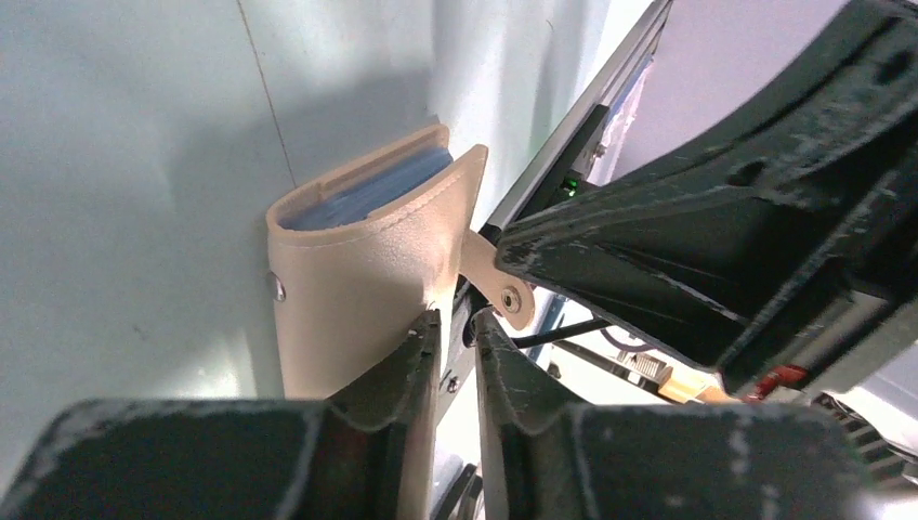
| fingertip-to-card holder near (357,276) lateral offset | Left 22 mm |
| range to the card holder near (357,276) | 104 mm |
